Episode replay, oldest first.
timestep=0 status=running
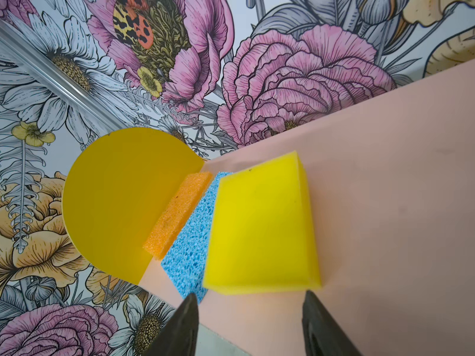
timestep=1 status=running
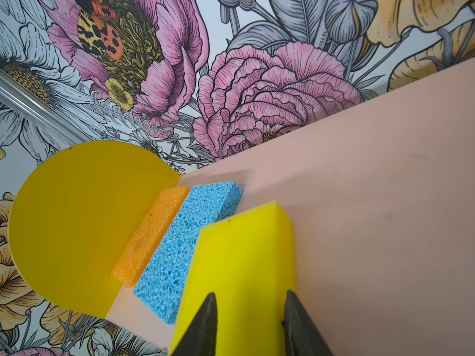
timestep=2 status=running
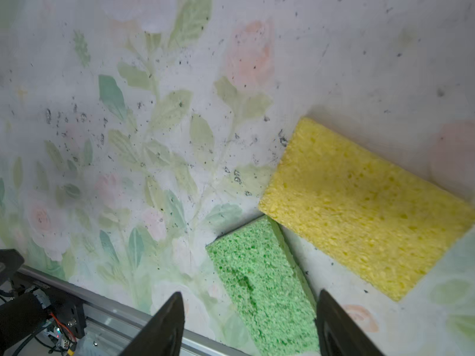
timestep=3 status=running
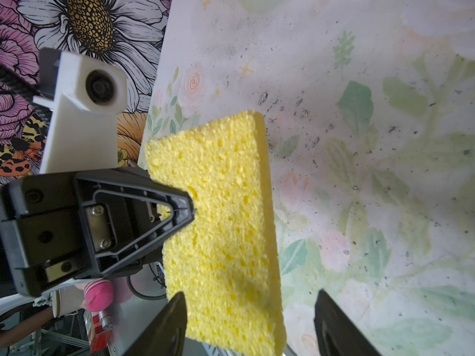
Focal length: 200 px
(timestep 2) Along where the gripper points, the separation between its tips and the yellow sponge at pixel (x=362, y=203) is 54 millimeters.
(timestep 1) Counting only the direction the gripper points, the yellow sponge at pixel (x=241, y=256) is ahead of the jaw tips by 30 millimeters.
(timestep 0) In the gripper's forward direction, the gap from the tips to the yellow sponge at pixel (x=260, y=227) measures 45 millimeters.
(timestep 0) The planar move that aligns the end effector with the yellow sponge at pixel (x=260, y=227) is 8 millimeters to the right and 6 millimeters up.
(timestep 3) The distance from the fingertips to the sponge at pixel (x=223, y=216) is 42 millimeters.
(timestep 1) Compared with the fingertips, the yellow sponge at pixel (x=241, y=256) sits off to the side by 4 millimeters to the left.
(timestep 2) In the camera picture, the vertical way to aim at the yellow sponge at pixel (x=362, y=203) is up.
